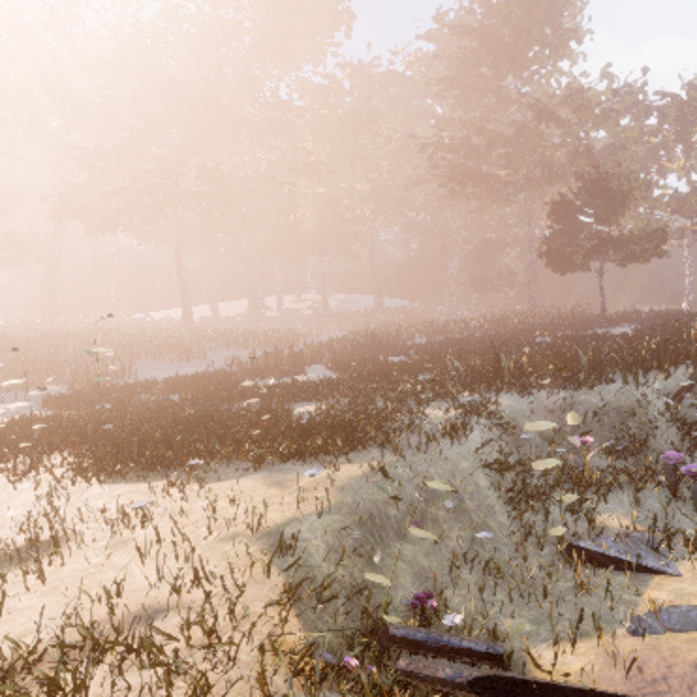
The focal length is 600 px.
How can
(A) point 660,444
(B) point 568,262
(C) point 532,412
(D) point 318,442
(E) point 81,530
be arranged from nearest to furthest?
1. (E) point 81,530
2. (D) point 318,442
3. (A) point 660,444
4. (C) point 532,412
5. (B) point 568,262

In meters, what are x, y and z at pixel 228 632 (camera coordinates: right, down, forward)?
(-1.04, 2.52, 5.81)

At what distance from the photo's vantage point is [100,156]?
4485 cm

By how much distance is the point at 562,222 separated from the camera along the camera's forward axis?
108ft

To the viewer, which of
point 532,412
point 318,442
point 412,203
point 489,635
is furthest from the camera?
point 412,203

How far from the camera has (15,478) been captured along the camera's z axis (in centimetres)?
1203

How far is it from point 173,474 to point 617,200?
29157 millimetres

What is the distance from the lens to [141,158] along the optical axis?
152 ft

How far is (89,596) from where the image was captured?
640 cm

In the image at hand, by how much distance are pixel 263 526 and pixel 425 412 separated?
6451mm

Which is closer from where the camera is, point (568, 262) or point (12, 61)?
point (568, 262)

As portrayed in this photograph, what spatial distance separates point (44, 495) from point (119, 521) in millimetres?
2656

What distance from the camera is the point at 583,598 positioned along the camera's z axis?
270 inches

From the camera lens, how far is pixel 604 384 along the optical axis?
14.4m

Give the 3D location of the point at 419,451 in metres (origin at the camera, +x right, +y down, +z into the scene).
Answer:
(1.19, 1.62, 9.73)

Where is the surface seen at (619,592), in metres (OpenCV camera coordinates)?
(3.13, 2.79, 6.87)

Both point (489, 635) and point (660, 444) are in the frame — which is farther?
point (660, 444)

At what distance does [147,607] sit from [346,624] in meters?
2.02

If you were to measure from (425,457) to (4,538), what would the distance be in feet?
19.9

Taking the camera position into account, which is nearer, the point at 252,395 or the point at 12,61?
the point at 252,395

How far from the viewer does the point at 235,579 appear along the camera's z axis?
658 cm

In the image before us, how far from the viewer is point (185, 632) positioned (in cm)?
592

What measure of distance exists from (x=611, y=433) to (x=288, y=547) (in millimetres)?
8409
